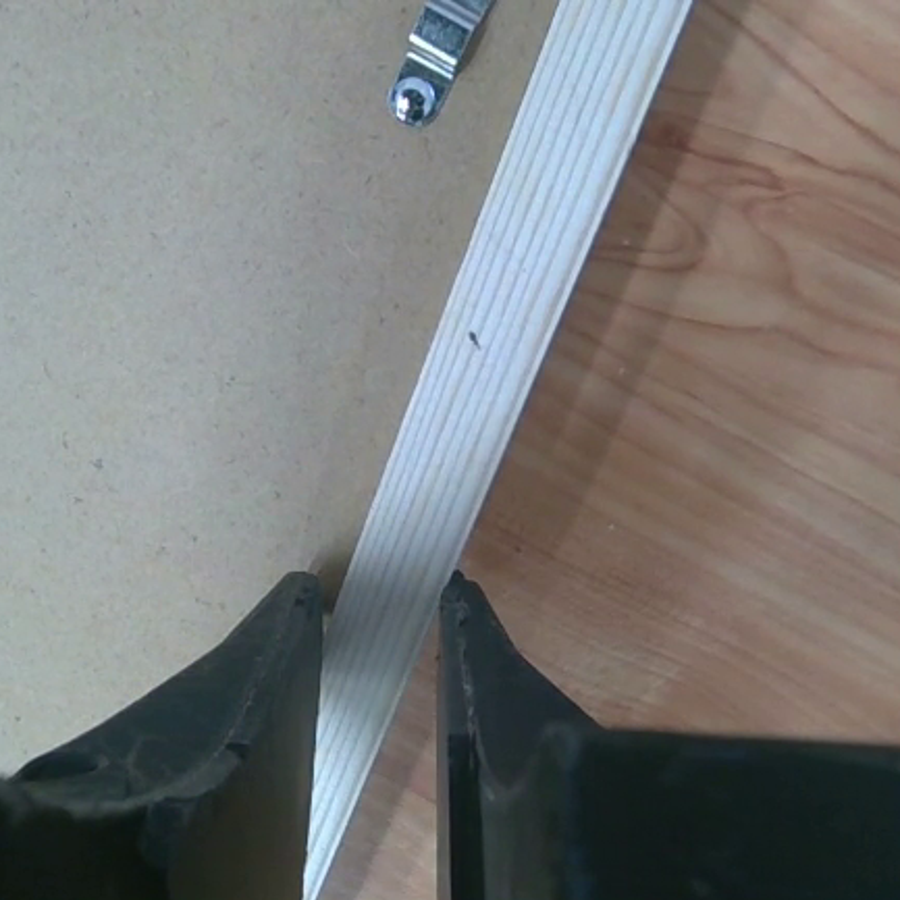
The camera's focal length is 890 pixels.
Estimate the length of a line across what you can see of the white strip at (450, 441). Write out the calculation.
Physical span ≈ 1.7 cm
Endpoints: (403, 422), (499, 462)
Span in pixels = sqrt((499 - 403)^2 + (462 - 422)^2) = 104 px
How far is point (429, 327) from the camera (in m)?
0.145
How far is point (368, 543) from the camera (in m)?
0.153
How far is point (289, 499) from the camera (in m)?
0.159
